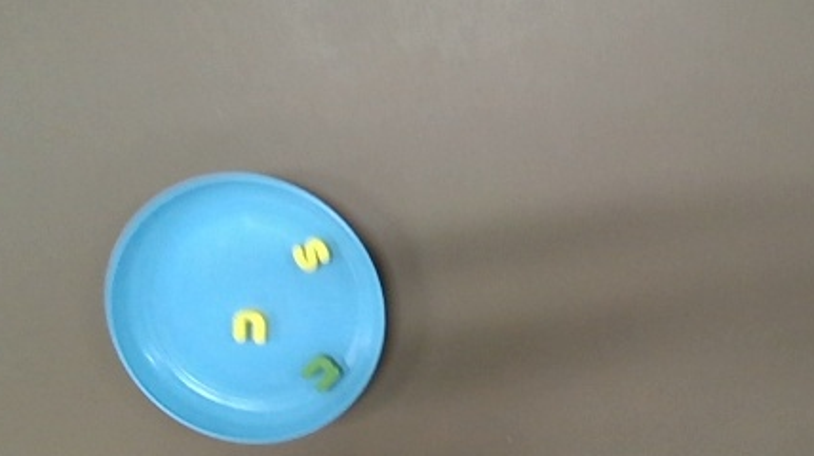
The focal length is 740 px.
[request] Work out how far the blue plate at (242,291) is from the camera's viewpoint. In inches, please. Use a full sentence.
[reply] The estimated depth of the blue plate at (242,291) from the camera is 21.2 inches.
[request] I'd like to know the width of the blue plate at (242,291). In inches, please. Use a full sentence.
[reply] The width across the blue plate at (242,291) works out to 7.8 inches.
